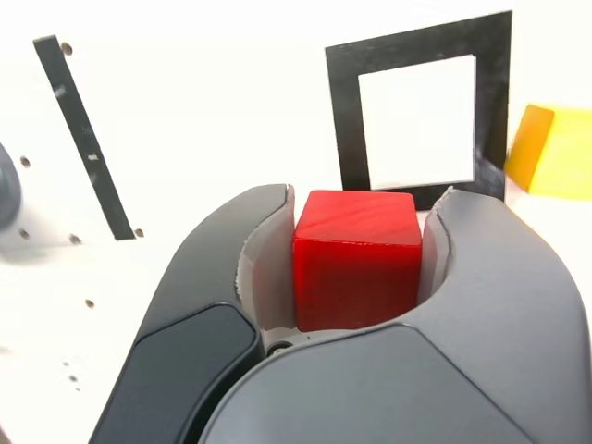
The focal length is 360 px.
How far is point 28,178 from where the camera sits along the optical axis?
28.5cm

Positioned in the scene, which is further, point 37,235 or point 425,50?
point 37,235

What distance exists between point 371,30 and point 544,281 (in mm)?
173

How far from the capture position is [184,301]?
3.01 inches

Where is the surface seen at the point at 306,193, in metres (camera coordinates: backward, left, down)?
(-0.243, -0.009, -0.019)

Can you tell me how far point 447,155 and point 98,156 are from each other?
24.0 cm

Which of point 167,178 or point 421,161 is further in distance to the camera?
point 167,178

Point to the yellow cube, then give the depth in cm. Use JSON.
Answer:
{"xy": [555, 153], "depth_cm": 16.6}

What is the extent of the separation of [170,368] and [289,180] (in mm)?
187

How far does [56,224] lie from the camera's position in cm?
29.8

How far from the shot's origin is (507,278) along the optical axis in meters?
0.070

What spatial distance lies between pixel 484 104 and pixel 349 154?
0.080 metres

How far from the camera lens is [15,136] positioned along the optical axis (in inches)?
10.67

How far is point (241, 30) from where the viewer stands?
0.687 ft

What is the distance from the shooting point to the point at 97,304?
328 mm

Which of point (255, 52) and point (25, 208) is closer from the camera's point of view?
point (255, 52)

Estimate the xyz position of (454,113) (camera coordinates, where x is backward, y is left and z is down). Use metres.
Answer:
(-0.204, -0.092, -0.062)

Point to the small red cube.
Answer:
(357, 259)

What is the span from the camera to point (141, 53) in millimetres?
226
